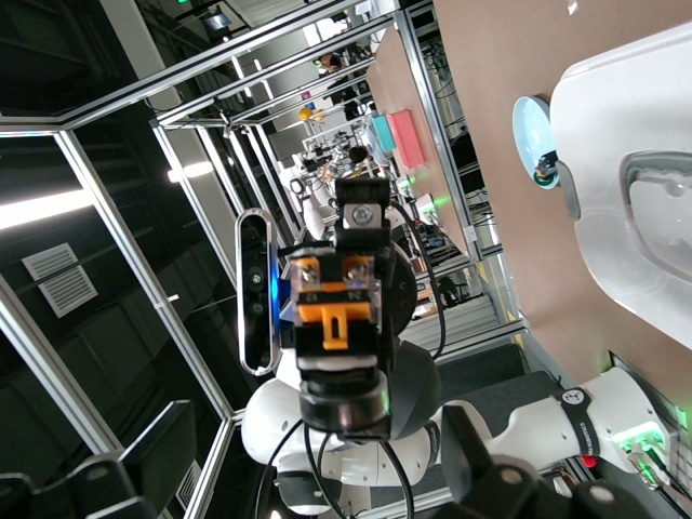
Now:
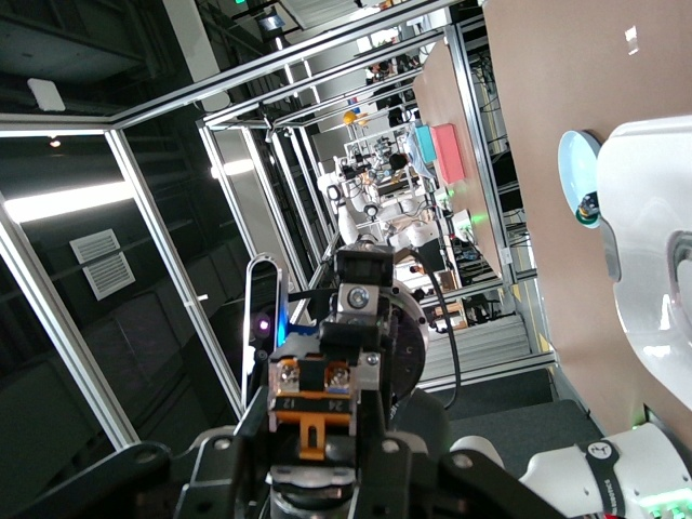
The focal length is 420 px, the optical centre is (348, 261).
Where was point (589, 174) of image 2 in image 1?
[543, 137]
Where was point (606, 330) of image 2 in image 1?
[570, 288]
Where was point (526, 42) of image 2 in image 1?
[473, 18]
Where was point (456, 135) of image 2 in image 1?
[413, 121]
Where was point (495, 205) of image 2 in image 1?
[457, 187]
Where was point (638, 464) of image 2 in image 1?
[608, 404]
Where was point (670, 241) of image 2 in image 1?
[622, 166]
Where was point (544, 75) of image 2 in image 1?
[493, 47]
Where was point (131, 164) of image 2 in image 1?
[86, 167]
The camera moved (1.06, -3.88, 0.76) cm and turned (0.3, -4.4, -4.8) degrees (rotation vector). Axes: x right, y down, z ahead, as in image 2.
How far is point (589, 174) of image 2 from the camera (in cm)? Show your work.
Same point in image 1: (543, 137)
Lens distortion: small
With the camera's turn undone = (543, 137) rotated by (-0.3, 4.4, 4.8) degrees = (594, 153)
Shift in y = 153 − 174 = -21 px
Pixels from centre = 153 − 261 = -108 px
Depth = (focal length × move down − pixels from centre × move ahead) ÷ shift = (420 × (-3.88) − (-108) × 0.76) ÷ (-21) = (-1629.6 − (-82.08)) ÷ (-21) = -1547.52 ÷ (-21) = 73.7 cm
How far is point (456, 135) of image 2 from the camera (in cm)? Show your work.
Same point in image 1: (413, 121)
Lens distortion: small
With the camera's turn undone = (413, 121) rotated by (-0.3, 4.4, 4.8) degrees = (458, 129)
Shift in y = 129 − 135 = -6 px, too small to triangulate
Estimated depth ≈ 227.8 cm
